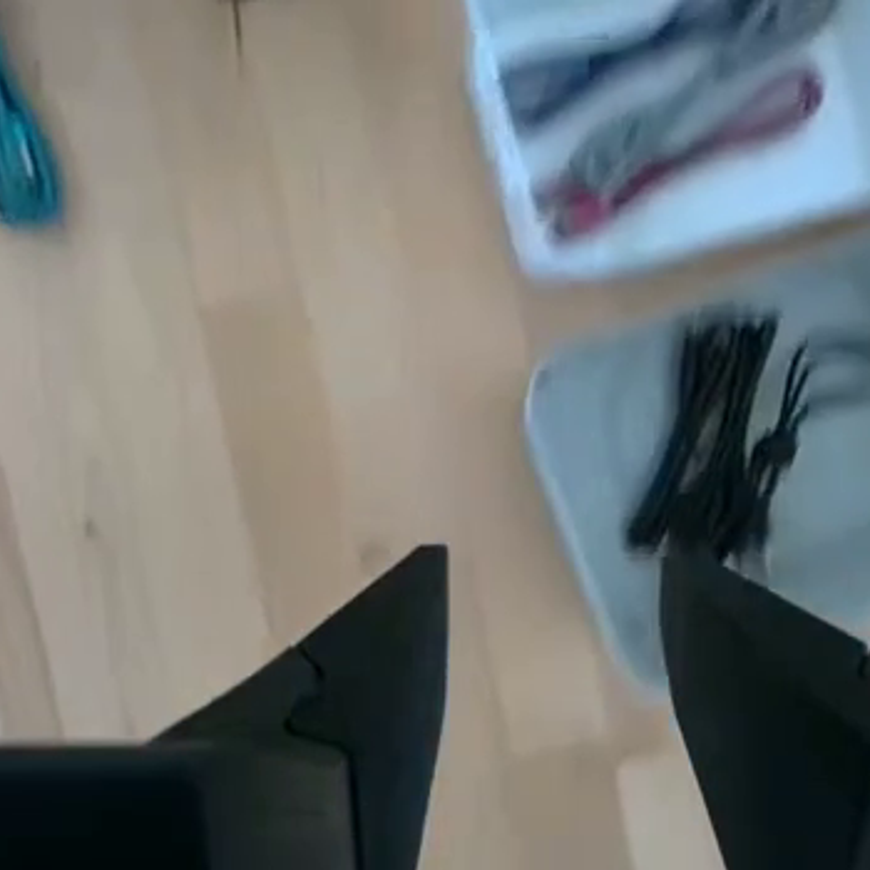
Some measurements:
Prompt: How far forward until the jaws are level with the grey bin at column 863, row 498? Roughly is fine.
Response: 26 cm

Prompt: Measure the sideways offset of the grey bin at column 863, row 498 from the jaws. Roughly is fine.
Response: right by 17 cm

